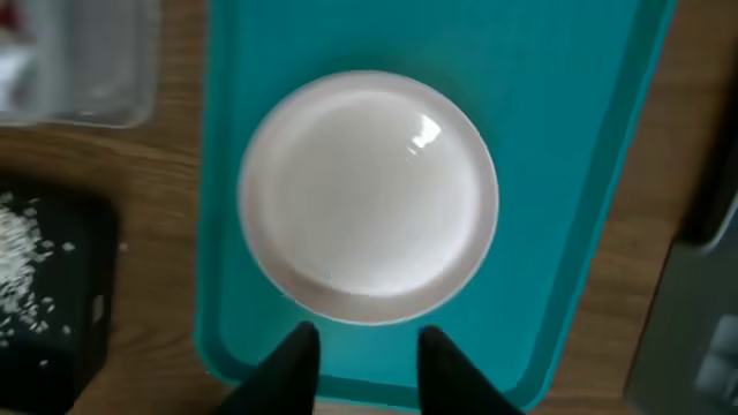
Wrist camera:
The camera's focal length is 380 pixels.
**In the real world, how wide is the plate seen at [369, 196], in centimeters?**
Best guess: 19.4 centimeters.

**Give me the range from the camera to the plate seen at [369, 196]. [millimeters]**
Looks like 288 millimeters.

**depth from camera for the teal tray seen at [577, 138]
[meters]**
Maybe 0.282 meters.

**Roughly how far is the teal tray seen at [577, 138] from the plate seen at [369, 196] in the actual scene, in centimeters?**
I'd say 16.3 centimeters.

